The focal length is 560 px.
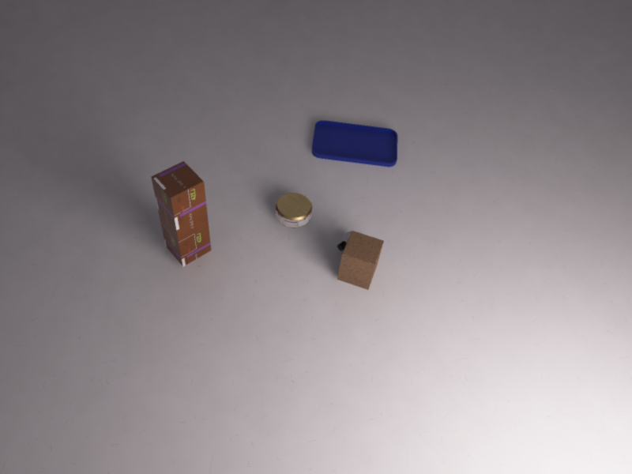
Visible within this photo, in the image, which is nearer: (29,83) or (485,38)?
(29,83)

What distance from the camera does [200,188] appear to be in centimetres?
106.9

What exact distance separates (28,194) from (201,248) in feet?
1.45

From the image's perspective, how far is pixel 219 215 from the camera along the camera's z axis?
1297 millimetres

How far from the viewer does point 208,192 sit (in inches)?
52.71

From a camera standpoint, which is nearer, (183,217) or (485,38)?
(183,217)

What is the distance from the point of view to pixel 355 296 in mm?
1189

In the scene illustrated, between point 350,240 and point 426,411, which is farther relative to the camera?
point 350,240

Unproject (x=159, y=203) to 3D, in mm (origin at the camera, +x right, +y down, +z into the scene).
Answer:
(-309, -66, 1105)

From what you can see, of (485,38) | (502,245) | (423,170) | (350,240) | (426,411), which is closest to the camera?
(426,411)

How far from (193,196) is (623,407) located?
3.018 ft

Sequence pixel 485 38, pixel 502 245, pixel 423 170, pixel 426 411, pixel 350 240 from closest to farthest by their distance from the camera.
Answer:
pixel 426 411 → pixel 350 240 → pixel 502 245 → pixel 423 170 → pixel 485 38

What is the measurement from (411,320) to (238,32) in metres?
1.11

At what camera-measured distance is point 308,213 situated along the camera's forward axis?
127.9cm

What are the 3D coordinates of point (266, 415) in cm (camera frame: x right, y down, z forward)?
(-8.9, 32.2, 101.5)

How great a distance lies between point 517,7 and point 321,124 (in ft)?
3.29

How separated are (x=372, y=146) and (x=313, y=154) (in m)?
0.16

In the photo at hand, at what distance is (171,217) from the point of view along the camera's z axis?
42.75 inches

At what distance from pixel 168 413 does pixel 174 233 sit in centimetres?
34.5

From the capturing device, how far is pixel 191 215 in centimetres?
110.4

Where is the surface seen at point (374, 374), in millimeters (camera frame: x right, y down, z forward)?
(113, 264, 1082)

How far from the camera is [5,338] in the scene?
106.6cm

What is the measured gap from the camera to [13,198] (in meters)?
1.28
